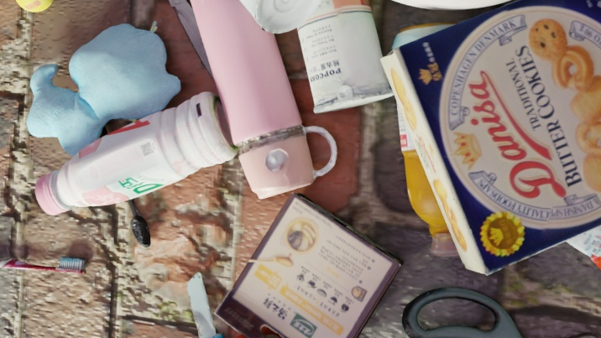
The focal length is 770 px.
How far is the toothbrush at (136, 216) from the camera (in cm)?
77.3
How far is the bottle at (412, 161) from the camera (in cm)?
64.0
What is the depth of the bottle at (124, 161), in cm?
72.6
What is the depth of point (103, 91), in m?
0.736
